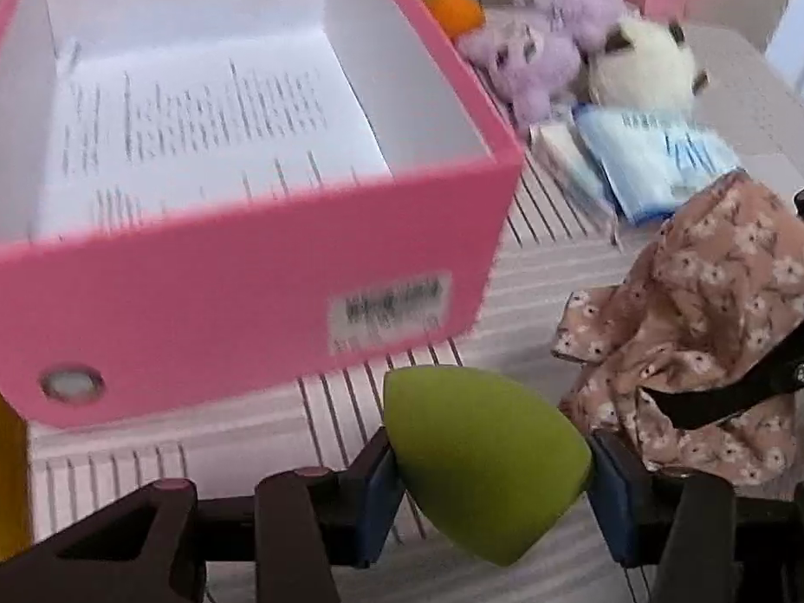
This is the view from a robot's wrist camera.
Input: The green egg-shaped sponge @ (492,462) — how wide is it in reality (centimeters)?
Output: About 5.0 centimeters across.
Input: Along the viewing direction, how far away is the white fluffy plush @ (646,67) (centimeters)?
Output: About 38.6 centimeters from the camera.
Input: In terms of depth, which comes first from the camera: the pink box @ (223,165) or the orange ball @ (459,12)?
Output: Closer: the pink box
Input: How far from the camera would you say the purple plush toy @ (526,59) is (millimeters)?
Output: 397 millimeters, roughly.
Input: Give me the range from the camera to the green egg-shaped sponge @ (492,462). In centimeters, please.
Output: Somewhere near 13.3 centimeters.
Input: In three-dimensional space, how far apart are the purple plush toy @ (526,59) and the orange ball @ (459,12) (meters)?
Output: roughly 0.079 meters
